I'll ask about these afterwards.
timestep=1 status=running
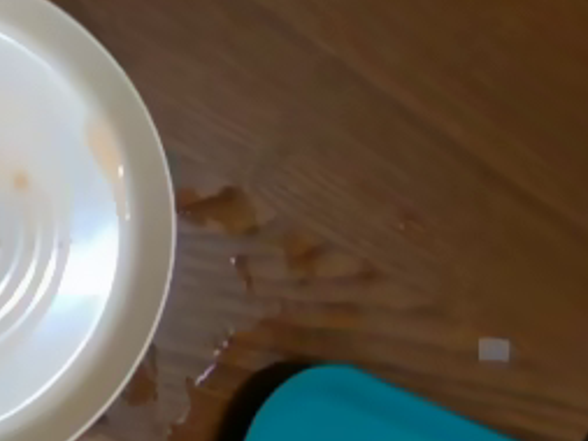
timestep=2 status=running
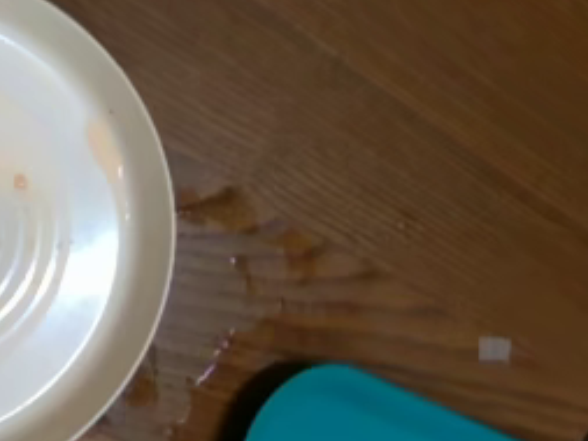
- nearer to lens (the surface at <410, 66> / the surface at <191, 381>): the surface at <191, 381>
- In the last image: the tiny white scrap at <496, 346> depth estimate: 445 mm
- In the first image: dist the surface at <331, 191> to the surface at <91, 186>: 131 mm
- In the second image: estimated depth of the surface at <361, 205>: 393 mm
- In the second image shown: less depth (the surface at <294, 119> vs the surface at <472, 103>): the surface at <294, 119>
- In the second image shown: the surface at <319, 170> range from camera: 378 mm
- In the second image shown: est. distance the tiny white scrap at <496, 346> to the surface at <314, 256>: 137 mm
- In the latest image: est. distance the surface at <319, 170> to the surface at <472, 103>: 119 mm
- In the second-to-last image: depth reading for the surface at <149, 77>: 325 mm
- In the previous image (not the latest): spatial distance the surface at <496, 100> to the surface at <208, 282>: 218 mm
